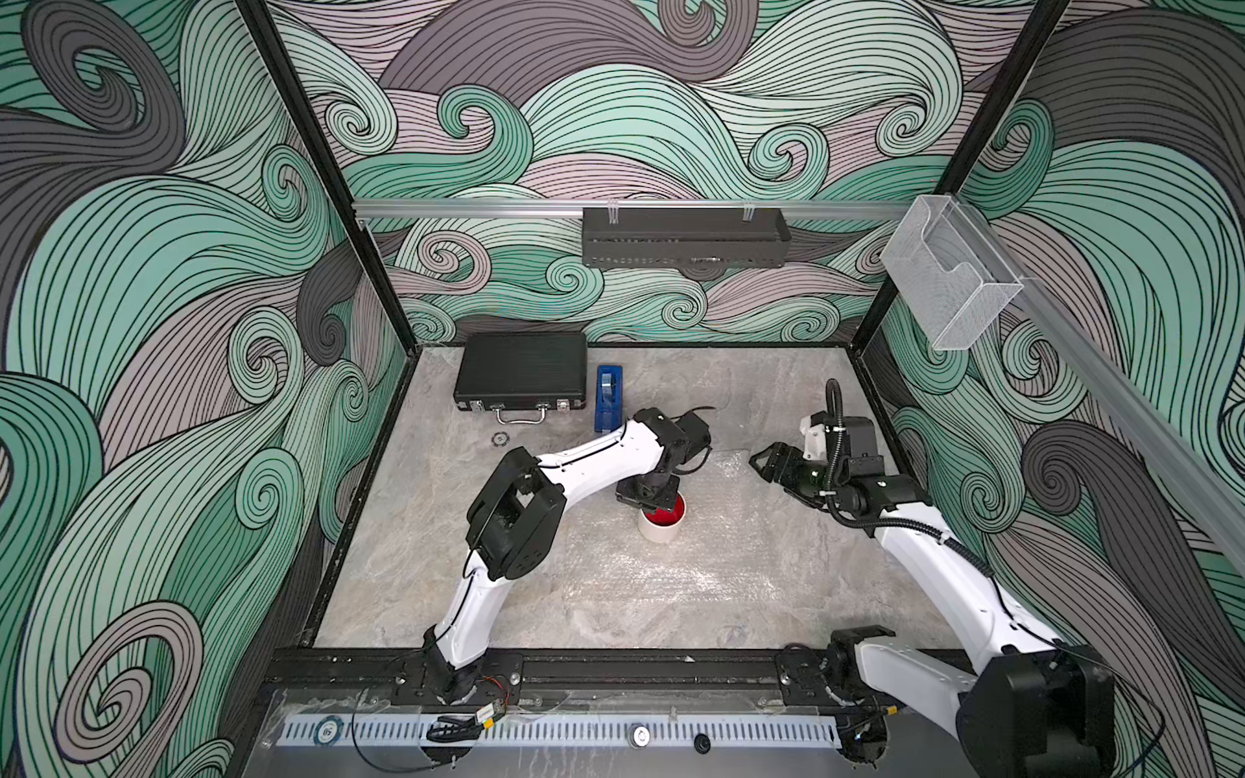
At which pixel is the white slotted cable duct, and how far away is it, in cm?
(502, 732), 70.8 cm
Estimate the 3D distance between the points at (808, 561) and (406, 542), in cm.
75.9
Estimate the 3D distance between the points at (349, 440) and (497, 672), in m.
0.569
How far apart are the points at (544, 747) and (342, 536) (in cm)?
57.0
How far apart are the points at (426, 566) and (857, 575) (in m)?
0.786
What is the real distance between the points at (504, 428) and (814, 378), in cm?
75.9
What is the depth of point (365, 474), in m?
1.053
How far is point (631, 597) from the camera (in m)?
0.831
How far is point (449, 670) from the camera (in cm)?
62.5
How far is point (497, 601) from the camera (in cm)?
58.3
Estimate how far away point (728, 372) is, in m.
1.186
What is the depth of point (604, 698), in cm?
73.4
